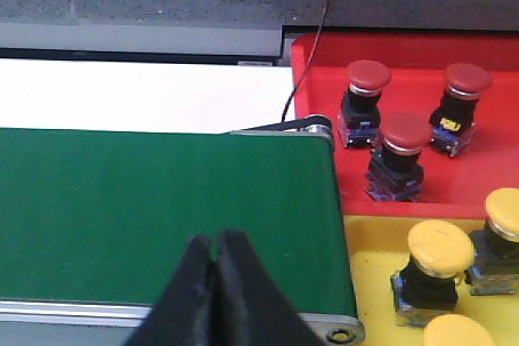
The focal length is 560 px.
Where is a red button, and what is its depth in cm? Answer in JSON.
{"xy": [367, 74], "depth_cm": 47.0}
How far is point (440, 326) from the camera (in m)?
0.298
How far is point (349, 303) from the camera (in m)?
0.318
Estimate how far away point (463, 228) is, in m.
0.408
